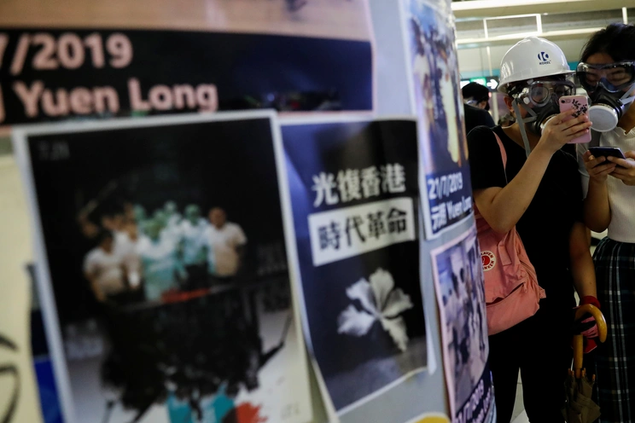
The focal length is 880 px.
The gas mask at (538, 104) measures 0.13 m across.
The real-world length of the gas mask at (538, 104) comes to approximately 0.20 m.
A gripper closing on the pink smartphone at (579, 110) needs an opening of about 0.08 m.
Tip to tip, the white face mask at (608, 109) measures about 0.15 m.
